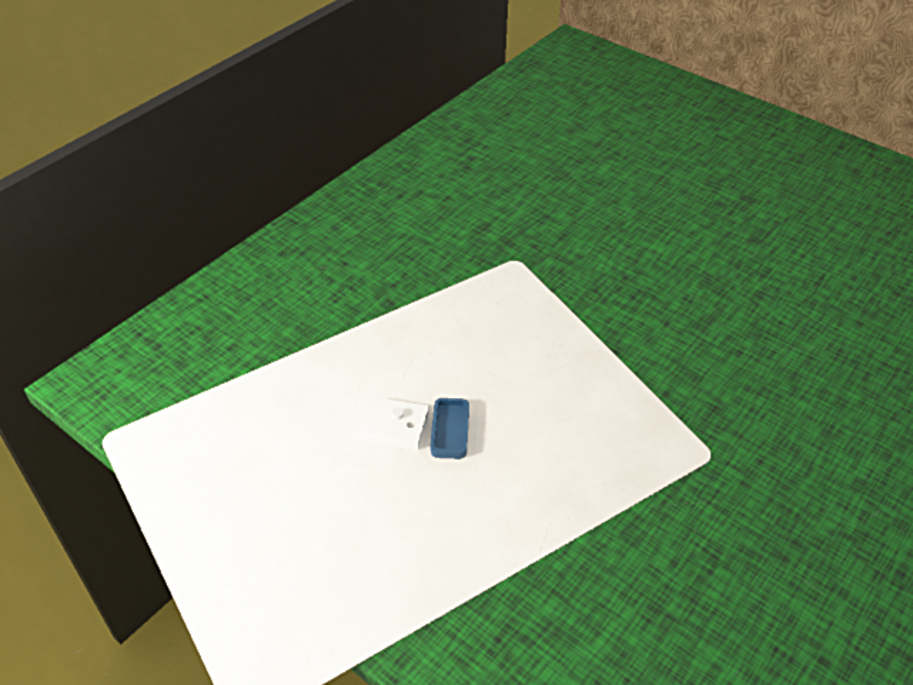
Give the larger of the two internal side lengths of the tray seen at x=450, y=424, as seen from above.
68 millimeters

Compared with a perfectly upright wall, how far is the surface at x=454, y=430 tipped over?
90 degrees

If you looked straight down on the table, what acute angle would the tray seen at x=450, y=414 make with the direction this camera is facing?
3 degrees

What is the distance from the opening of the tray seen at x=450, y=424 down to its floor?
8 millimeters

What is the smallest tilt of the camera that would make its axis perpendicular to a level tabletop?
43 degrees

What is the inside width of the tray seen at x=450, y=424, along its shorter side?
32 millimeters

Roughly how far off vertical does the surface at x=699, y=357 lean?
90 degrees

